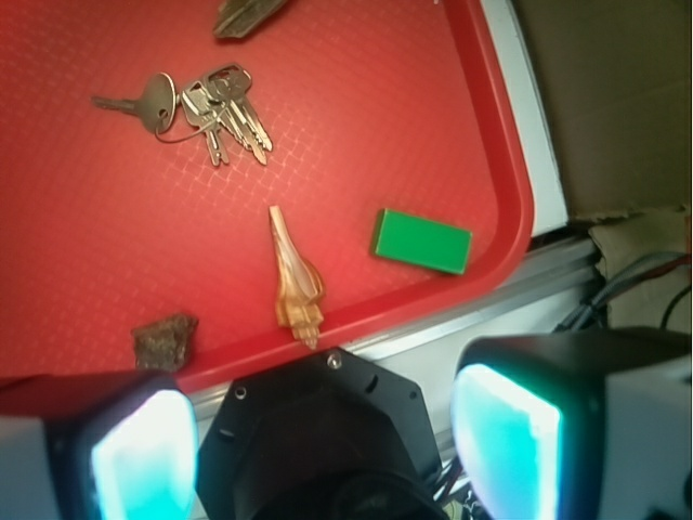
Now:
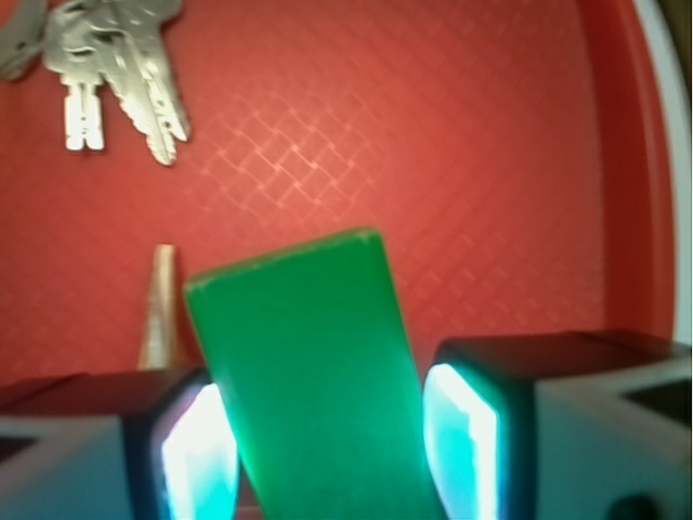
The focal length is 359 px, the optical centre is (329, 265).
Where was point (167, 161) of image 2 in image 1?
[265, 162]
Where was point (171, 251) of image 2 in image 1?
[277, 209]
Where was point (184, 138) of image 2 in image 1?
[270, 149]
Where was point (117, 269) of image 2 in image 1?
[250, 222]
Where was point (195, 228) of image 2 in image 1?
[285, 193]
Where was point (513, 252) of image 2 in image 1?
[442, 174]
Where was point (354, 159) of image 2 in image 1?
[356, 143]
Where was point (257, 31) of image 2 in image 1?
[294, 87]
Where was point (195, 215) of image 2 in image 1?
[284, 187]
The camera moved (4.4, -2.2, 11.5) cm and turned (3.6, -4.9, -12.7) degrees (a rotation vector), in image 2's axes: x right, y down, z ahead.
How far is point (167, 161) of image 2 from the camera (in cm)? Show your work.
In image 1: (265, 162)
Lens distortion: small
Without the rotation = (265, 162) rotated by (-3.6, 4.9, 12.7) degrees = (318, 179)
Parallax in x = 318 − 167 = 151 px
Pixels from centre = 318 − 329 = -11 px
Depth = (focal length × move right − pixels from centre × move ahead) / parallax = (359 × 4.4 − (-11) × 11.5) / 151 = (1579.6 − (-126.5)) / 151 = 1706.1 / 151 = 11.3 cm
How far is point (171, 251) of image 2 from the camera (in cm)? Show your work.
In image 1: (277, 209)
Lens distortion: small
Without the rotation = (277, 209) rotated by (-3.6, 4.9, 12.7) degrees = (319, 226)
Parallax in x = 319 − 171 = 148 px
Pixels from centre = 319 − 329 = -10 px
Depth = (focal length × move right − pixels from centre × move ahead) / parallax = (359 × 4.4 − (-10) × 11.5) / 148 = (1579.6 − (-115)) / 148 = 1694.6 / 148 = 11.4 cm
